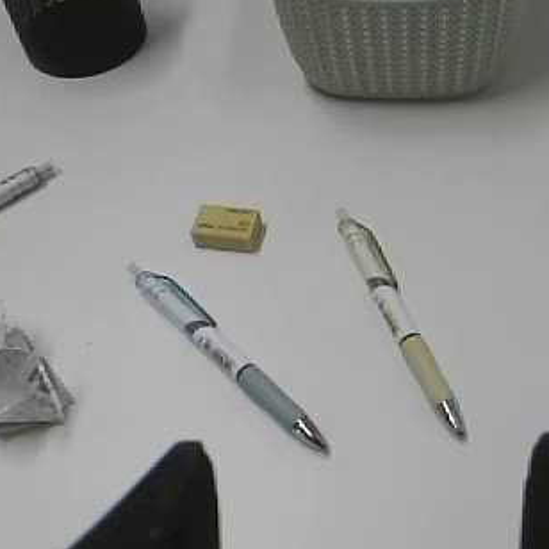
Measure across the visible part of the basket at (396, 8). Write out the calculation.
Actual span ≈ 13.4 cm
Edges: (277, 15), (523, 15)
Span in the image = 523 − 277 = 246 px
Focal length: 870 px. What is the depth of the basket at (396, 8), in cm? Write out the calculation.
Distance from the camera = focal length × actual span / span in the image = 870 × 13.4 / 246 = 47.4 cm
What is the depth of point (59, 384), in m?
0.404
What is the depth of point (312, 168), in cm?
48.4
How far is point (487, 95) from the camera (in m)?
0.516
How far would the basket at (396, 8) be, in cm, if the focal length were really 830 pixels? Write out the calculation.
Distance from the camera = focal length × actual span / span in the image = 830 × 13.4 / 246 = 45.2 cm
